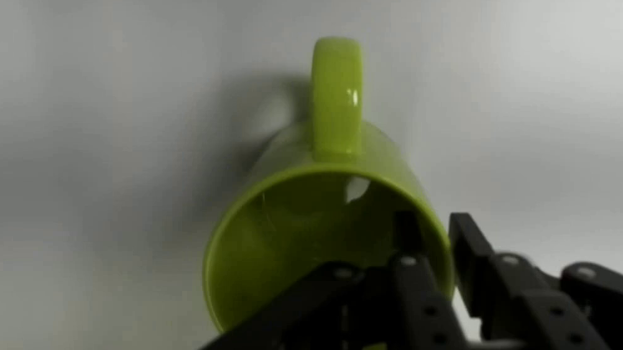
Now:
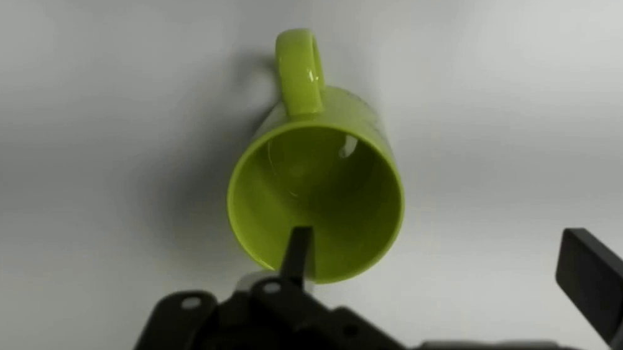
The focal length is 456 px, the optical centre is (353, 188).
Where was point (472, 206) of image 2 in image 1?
hidden
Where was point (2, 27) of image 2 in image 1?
out of view
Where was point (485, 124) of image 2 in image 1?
[544, 165]
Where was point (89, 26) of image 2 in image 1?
[50, 42]
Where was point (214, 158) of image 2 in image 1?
[204, 206]
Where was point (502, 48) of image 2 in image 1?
[568, 70]
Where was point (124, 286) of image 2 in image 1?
out of view
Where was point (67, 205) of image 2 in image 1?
[21, 262]
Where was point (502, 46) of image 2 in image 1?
[567, 69]
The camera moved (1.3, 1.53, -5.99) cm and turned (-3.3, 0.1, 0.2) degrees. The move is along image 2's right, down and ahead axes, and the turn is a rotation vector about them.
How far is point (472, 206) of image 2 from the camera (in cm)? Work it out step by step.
In image 1: hidden, so can't triangulate
Depth by eye ≈ 32.3 cm
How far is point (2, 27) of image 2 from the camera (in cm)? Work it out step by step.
In image 1: out of view, so can't triangulate
Depth by eye ≈ 26.6 cm
